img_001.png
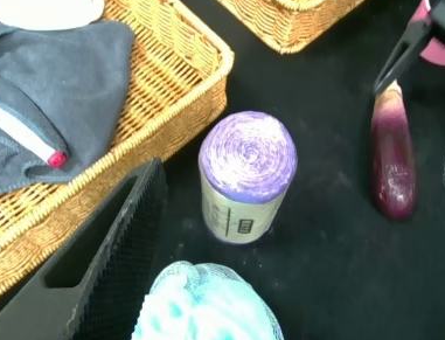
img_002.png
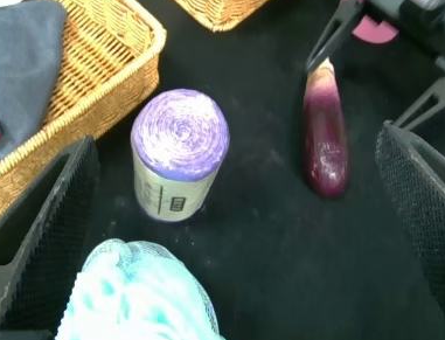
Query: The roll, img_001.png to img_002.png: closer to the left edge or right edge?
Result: Left edge.
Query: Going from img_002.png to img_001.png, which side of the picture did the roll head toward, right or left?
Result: Right.
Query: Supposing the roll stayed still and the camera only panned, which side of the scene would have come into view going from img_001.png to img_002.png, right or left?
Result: Right.
